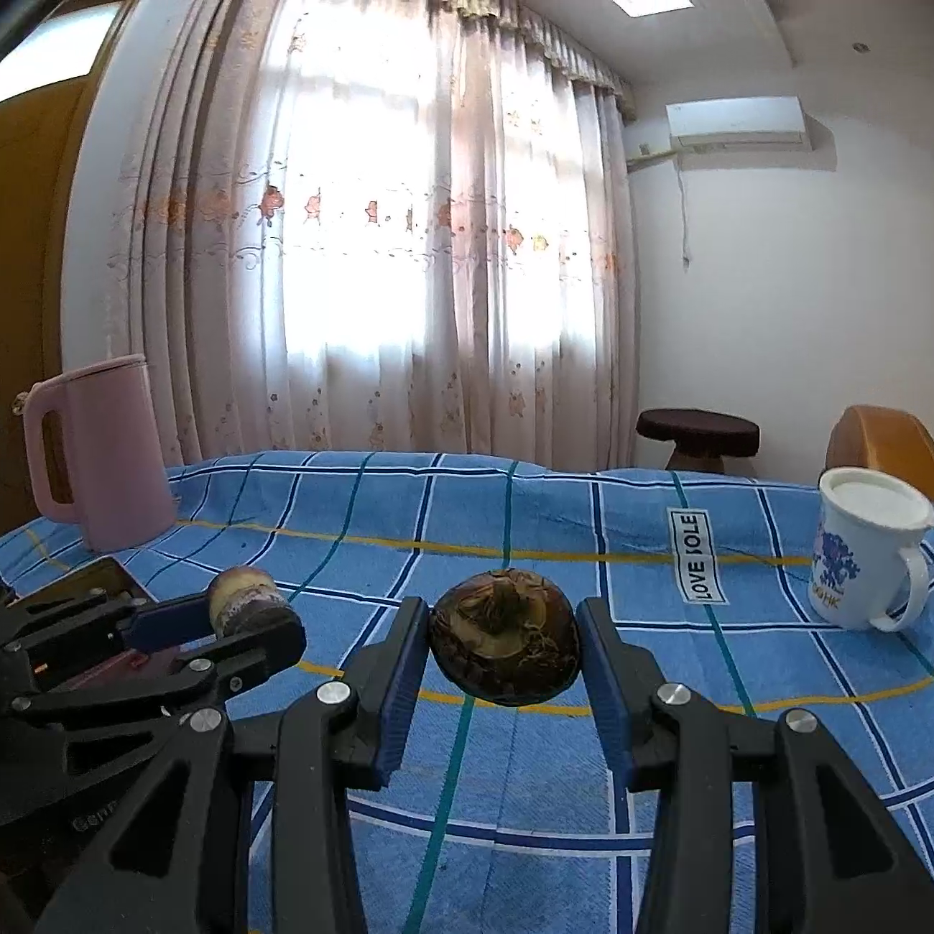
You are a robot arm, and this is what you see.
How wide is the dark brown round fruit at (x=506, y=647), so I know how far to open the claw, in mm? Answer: Around 38 mm across.
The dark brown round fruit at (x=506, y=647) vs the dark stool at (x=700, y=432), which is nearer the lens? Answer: Should be the dark brown round fruit.
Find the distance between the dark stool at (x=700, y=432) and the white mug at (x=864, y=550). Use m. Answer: Just about 1.743 m.
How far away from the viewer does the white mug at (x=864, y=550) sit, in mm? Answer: Looks like 216 mm.
